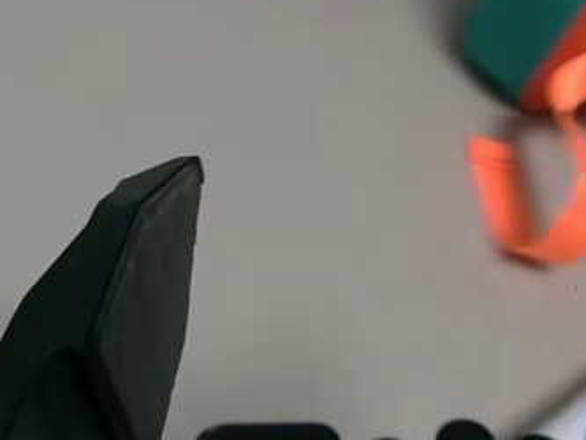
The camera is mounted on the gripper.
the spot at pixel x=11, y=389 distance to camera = 7.6 cm
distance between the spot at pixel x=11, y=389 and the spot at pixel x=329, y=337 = 18.6 cm
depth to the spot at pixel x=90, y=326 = 8.3 cm
